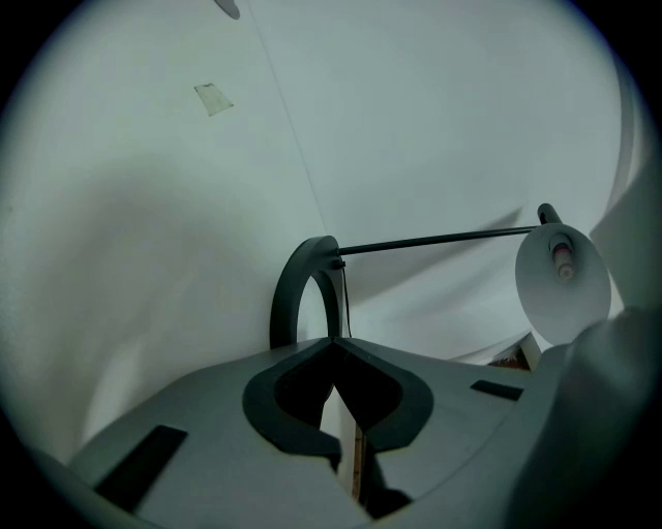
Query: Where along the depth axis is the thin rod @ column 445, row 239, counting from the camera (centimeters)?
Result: 18.1
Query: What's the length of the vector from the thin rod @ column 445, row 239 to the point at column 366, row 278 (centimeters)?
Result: 18.6
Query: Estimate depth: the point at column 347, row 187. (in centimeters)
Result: 22.6
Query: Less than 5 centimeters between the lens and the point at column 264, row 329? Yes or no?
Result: No.
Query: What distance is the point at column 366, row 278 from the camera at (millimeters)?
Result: 339
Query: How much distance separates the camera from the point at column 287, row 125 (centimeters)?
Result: 16.4
